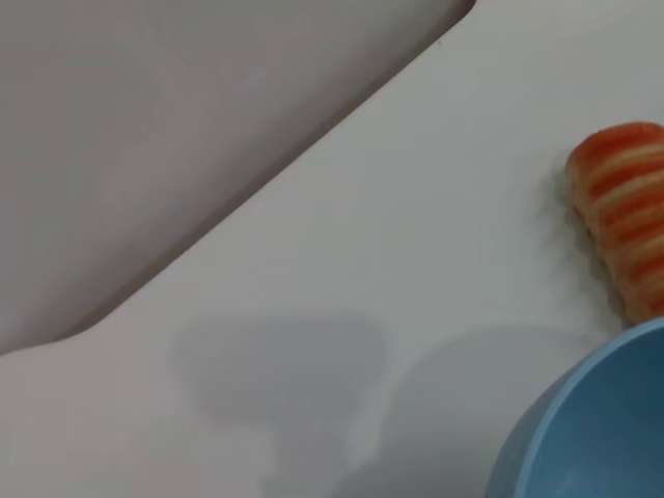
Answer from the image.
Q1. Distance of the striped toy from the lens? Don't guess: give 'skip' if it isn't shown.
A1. about 297 mm

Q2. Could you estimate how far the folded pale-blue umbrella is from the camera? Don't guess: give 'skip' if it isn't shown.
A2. skip

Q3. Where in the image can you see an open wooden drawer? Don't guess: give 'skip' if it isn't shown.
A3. skip

